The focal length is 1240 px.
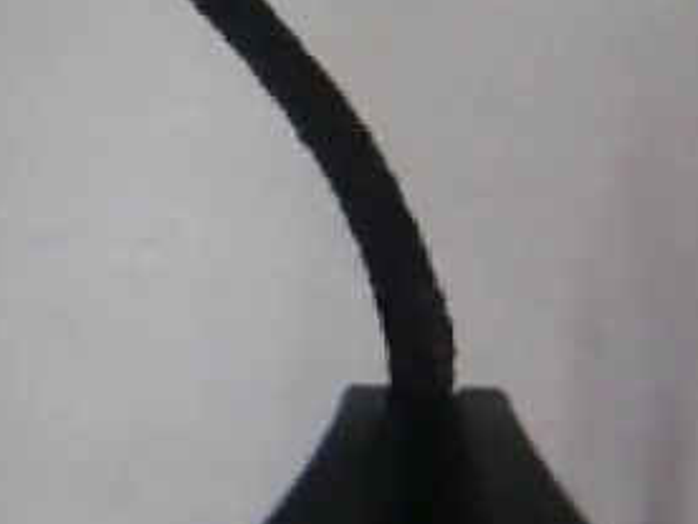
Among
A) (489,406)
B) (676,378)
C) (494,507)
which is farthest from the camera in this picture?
(676,378)

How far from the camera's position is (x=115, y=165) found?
23.9 cm

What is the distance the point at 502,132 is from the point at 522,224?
0.018 m

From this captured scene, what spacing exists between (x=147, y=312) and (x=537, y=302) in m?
0.073

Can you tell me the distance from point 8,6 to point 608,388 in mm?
136

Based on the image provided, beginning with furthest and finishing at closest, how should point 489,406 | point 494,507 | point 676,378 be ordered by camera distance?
1. point 676,378
2. point 489,406
3. point 494,507

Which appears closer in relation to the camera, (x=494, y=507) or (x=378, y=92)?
(x=494, y=507)

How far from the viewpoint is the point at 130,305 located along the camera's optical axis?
23.9cm

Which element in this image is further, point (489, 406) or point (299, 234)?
point (299, 234)

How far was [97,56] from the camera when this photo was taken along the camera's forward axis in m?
0.240

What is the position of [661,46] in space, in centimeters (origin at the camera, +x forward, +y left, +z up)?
(23.1, -5.9, 4.0)

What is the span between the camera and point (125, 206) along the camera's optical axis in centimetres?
23.9

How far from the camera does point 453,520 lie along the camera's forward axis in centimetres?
9.6

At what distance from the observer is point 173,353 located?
9.37 inches

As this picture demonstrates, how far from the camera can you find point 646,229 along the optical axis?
23.0 centimetres

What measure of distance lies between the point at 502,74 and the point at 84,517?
4.48 inches

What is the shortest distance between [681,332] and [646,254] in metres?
0.016

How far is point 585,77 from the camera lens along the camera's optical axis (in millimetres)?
232

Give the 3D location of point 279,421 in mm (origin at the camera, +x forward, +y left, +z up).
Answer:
(236, 13, -30)

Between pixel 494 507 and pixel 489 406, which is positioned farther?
pixel 489 406

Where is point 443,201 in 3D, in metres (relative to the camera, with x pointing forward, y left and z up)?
(0.234, -0.018, 0.011)

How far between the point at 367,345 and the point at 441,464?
0.434ft

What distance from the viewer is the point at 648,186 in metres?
0.230
